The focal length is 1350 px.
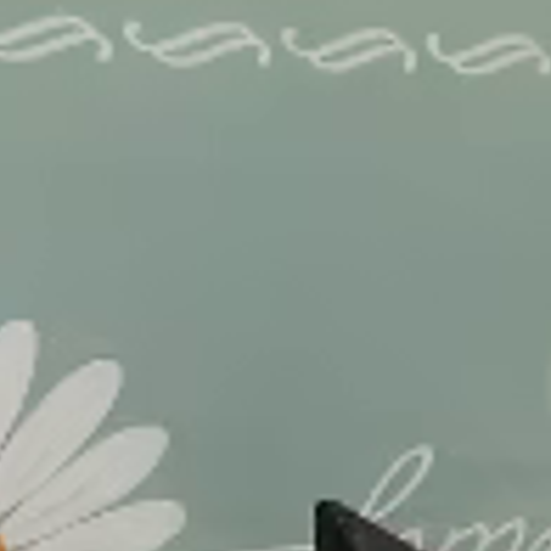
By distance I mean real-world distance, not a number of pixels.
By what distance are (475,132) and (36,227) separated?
0.104 metres

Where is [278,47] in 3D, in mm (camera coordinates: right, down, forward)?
(0, -48, 286)

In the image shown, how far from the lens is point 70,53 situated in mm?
267

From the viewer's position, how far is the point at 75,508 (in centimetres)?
28.7

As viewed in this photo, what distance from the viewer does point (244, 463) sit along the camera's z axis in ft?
0.993

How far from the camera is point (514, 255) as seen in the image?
0.323 m

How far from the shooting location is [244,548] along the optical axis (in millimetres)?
307

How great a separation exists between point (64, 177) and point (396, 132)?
77mm

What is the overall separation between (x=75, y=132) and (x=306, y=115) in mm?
52

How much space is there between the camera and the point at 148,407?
11.40 inches

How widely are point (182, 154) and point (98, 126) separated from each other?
19 mm

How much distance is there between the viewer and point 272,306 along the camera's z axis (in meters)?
0.298

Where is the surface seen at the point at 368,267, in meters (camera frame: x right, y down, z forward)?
(0.021, -0.002, 0.307)

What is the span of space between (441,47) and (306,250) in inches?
2.10

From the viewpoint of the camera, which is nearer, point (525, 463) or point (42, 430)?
point (42, 430)

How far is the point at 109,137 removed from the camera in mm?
274

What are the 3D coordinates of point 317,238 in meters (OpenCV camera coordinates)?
(0.009, -0.008, 0.300)

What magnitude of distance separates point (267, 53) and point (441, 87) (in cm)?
4.4

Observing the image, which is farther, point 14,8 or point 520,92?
point 520,92

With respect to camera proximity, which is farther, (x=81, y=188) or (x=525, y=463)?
(x=525, y=463)

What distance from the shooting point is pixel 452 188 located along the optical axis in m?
0.312
